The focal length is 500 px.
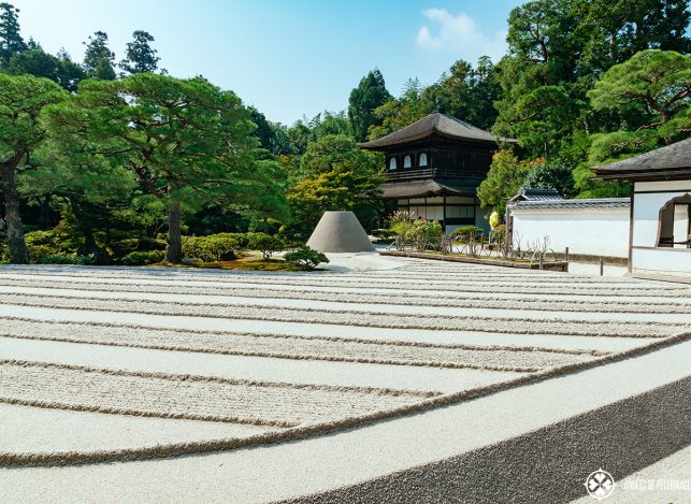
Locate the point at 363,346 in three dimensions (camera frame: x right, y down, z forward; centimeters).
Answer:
(14, 71, 375)

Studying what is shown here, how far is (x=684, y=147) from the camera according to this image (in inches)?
387

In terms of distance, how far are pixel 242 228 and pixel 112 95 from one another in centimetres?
1057

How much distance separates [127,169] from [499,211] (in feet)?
50.4

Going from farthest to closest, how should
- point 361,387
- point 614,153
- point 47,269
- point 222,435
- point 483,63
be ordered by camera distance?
1. point 483,63
2. point 614,153
3. point 47,269
4. point 361,387
5. point 222,435

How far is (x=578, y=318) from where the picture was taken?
469 centimetres

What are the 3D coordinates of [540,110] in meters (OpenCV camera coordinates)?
(8.41, -6.13, 21.48)

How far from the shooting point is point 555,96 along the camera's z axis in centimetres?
2078

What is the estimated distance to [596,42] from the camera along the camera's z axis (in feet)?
77.0

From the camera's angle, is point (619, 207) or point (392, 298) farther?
point (619, 207)

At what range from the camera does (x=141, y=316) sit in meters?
4.92

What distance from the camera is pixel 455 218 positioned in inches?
971

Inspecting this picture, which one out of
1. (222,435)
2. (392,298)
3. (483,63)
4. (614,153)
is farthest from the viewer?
(483,63)

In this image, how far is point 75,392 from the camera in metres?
2.75

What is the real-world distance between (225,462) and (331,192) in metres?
18.3

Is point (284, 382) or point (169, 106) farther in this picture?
point (169, 106)

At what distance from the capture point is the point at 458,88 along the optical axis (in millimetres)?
37062

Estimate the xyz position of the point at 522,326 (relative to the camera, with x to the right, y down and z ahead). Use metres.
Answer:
(1.57, 0.66, 4.40)

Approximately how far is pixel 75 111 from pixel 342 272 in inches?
254

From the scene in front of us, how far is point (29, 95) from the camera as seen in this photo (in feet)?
36.5

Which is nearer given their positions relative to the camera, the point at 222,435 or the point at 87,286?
the point at 222,435

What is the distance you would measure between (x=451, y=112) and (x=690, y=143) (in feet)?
95.6

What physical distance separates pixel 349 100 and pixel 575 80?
25.2 metres
